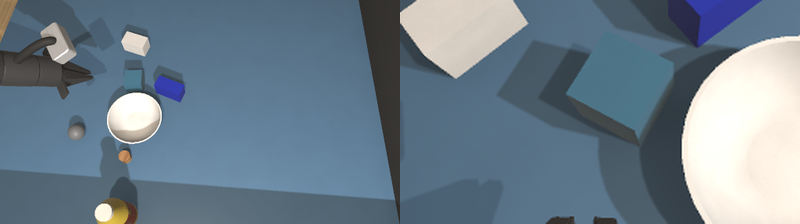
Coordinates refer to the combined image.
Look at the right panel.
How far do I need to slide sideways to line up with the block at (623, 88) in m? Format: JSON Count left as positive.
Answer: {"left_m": -0.007}
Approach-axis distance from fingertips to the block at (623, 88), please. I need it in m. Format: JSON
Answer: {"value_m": 0.113}
